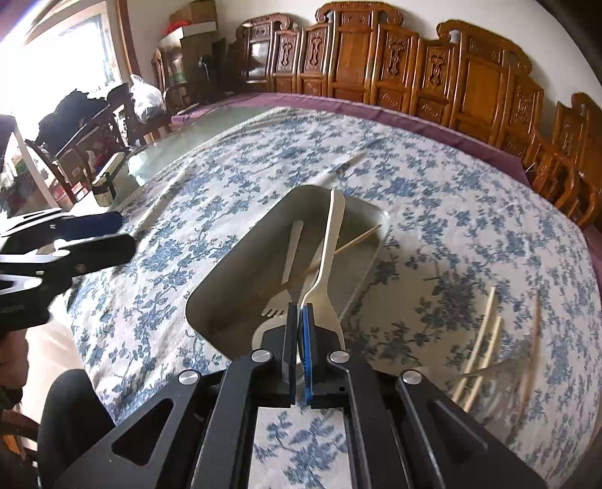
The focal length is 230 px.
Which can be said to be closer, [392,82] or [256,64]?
[392,82]

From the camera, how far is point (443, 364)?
0.18 meters

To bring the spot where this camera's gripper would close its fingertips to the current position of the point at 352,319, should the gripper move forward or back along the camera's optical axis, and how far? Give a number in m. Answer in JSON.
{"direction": "forward", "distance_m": 0.089}

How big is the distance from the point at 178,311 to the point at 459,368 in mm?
309

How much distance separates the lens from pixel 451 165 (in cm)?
39.6

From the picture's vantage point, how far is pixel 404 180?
35.8 centimetres

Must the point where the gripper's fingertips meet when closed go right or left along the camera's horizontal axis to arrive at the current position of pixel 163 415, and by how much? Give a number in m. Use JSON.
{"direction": "left", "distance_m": 0.044}

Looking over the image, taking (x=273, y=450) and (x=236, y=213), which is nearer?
(x=273, y=450)

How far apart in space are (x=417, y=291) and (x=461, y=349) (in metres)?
0.08

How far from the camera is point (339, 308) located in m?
0.23

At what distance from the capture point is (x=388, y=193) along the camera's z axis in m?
0.34

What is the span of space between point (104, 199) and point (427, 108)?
1315 millimetres

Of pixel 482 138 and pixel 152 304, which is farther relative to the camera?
pixel 482 138

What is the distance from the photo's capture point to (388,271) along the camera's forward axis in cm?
25.0

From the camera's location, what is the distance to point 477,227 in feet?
0.93

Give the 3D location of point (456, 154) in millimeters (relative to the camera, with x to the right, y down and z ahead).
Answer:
(386, -245, 434)

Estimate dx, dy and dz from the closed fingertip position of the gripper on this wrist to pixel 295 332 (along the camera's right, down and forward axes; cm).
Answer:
(-0.3, -0.3, -3.3)

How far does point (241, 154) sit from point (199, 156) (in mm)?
114

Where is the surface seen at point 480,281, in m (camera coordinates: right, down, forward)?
(0.230, 0.035, 0.227)

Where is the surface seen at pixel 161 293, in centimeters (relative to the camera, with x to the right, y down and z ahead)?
(-17.1, 4.9, 24.9)

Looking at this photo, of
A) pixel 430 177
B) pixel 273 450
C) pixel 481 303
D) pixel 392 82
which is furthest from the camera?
pixel 392 82

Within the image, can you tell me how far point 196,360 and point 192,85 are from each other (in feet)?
5.87

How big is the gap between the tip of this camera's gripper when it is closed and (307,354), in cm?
4.6

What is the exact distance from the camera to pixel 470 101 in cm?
68.8

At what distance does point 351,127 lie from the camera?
513 mm

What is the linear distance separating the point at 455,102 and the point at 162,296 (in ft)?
4.25

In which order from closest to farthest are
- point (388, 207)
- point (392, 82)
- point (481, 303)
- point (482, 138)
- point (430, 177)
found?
point (481, 303) → point (388, 207) → point (430, 177) → point (482, 138) → point (392, 82)
